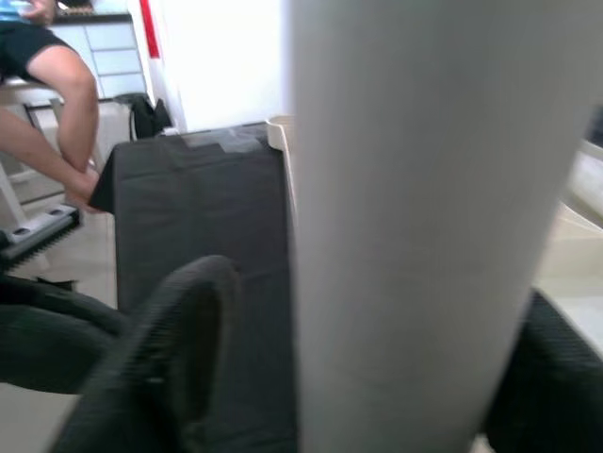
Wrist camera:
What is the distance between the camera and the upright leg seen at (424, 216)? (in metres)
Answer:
0.044 m.
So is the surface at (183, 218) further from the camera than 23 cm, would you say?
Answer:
Yes.
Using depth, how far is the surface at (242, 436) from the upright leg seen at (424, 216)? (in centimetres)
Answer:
17.3 cm.
